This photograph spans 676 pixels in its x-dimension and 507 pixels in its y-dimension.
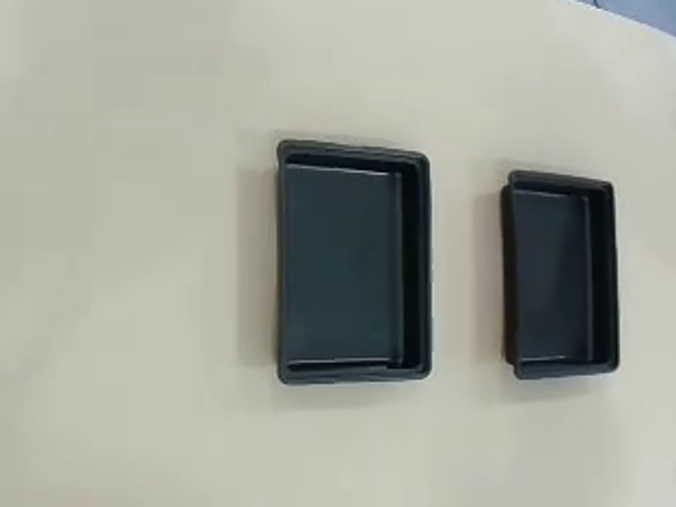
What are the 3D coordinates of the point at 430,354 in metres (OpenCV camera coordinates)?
(0.079, 0.084, 0.648)

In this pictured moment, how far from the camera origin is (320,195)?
64.4cm

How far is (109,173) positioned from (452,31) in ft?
1.15

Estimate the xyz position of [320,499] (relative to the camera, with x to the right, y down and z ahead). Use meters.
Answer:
(-0.012, 0.205, 0.629)

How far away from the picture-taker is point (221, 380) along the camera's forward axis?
1.957ft

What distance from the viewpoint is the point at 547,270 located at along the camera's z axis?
0.75 metres

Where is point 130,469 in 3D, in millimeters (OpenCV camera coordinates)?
(-156, 163, 559)

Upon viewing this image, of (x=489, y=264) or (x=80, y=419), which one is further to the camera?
(x=489, y=264)

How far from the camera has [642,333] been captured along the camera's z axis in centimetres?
81.1

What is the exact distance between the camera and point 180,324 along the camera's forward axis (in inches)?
22.99

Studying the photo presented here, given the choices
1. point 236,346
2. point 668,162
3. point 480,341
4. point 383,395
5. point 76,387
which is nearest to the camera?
point 76,387

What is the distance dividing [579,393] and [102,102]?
20.98 inches

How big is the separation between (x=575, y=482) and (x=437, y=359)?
0.732 ft

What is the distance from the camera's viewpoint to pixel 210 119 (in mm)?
605

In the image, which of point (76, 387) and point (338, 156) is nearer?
point (76, 387)

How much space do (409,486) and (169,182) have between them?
33.5 centimetres

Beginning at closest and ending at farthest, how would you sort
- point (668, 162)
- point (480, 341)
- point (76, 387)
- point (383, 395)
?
point (76, 387)
point (383, 395)
point (480, 341)
point (668, 162)

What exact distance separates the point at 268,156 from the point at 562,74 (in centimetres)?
34.5

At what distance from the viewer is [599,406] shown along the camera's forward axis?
776mm

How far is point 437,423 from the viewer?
0.68 m

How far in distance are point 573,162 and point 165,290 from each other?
0.44 metres

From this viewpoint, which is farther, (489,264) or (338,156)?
(489,264)

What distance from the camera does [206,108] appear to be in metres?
0.60
